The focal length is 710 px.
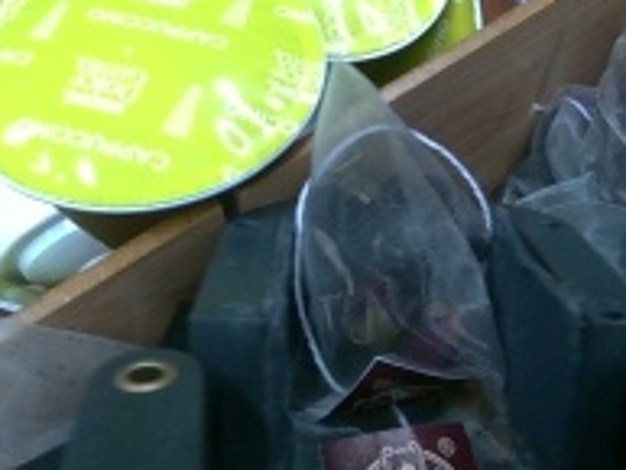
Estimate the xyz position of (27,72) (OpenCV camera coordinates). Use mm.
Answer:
(-40, -23, 99)

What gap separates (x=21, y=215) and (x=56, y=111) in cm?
3.8

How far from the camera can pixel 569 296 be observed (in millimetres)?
71

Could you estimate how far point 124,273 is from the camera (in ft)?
0.304

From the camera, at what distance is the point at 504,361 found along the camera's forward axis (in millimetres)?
83

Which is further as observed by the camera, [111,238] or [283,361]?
[111,238]

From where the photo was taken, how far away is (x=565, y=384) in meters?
0.071

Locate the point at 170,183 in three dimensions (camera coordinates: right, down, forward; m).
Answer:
(-0.018, -0.007, 0.090)

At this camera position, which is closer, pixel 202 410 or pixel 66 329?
pixel 202 410

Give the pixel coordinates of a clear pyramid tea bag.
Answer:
[381,247]

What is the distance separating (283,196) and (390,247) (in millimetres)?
15

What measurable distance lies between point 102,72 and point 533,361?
68 mm

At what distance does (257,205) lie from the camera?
0.288 ft

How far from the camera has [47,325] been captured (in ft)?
0.293

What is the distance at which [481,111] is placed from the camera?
0.125 metres

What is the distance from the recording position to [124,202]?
88 millimetres
